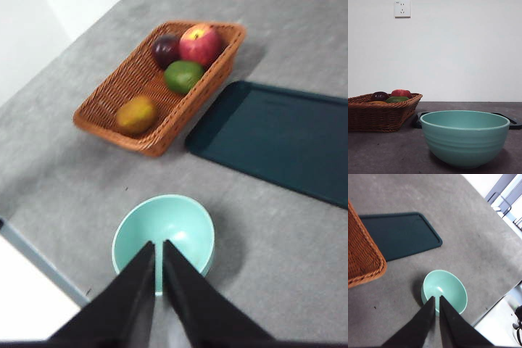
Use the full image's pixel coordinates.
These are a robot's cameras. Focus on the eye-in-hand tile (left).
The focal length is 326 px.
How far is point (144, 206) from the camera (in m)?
0.402
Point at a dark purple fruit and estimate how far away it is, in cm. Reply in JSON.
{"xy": [166, 51], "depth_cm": 57.5}
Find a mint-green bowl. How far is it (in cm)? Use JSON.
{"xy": [175, 218], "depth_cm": 41.4}
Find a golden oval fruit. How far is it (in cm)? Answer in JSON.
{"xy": [135, 114], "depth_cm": 52.3}
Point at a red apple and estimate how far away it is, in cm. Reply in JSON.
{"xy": [199, 44], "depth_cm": 53.6}
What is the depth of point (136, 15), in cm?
84.3
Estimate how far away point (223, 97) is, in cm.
54.5
